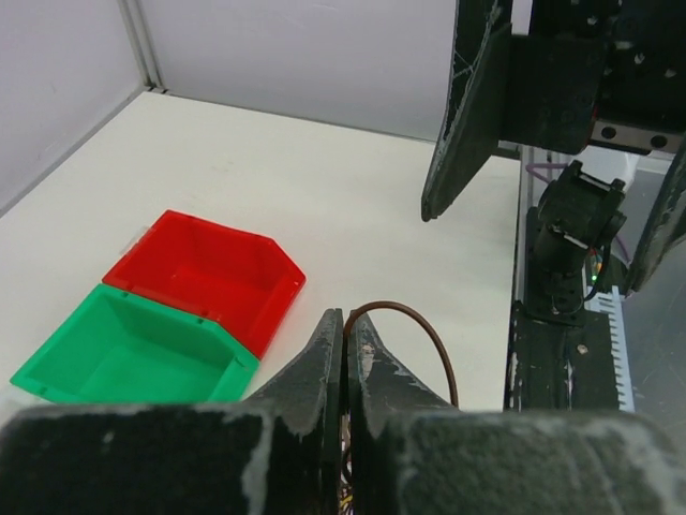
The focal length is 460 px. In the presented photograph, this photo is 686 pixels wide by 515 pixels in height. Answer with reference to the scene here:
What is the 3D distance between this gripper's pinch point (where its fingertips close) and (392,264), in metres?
0.459

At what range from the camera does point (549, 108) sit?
0.206 meters

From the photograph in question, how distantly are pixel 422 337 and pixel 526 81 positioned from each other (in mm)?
369

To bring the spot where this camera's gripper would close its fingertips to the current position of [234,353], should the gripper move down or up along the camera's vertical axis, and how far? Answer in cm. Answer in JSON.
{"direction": "down", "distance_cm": 7.6}

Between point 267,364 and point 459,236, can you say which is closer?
point 267,364

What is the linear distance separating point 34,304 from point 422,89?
0.664 meters

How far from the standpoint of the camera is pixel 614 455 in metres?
0.031

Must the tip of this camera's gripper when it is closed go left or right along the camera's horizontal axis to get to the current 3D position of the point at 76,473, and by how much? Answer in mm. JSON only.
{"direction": "left", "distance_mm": 19}

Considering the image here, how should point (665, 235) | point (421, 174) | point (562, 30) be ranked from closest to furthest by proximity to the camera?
point (665, 235), point (562, 30), point (421, 174)

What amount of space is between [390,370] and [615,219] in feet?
1.613

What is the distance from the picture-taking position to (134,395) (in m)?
0.481

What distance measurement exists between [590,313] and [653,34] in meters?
0.445

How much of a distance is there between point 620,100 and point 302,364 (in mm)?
186

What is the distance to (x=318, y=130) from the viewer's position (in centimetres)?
80.0

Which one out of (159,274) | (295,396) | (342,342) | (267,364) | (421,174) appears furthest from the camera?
(421,174)

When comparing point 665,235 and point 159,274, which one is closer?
point 665,235

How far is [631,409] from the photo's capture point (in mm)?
475

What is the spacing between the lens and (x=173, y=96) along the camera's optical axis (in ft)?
3.070

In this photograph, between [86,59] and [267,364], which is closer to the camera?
[267,364]

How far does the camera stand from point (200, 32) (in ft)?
2.749

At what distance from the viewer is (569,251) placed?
0.545 meters

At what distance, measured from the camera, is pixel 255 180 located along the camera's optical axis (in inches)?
28.00

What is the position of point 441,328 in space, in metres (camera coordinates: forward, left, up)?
(0.541, -0.115, -0.084)

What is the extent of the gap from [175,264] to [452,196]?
0.467 m

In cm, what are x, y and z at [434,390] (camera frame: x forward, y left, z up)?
(49.1, -9.8, -14.1)

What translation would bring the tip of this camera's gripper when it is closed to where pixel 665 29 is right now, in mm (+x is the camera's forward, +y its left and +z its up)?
(21, -120, 105)

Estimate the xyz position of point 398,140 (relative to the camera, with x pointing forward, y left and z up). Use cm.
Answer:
(78.4, -9.4, 19.9)
